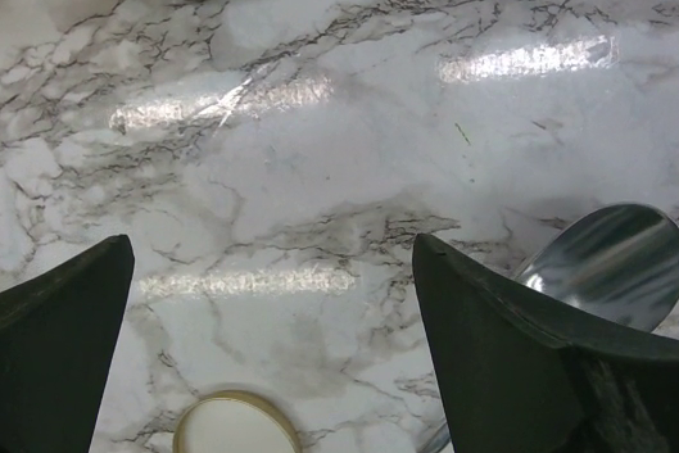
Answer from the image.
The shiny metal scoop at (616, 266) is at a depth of 8 in.
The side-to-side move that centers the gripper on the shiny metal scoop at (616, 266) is 5 in to the right.
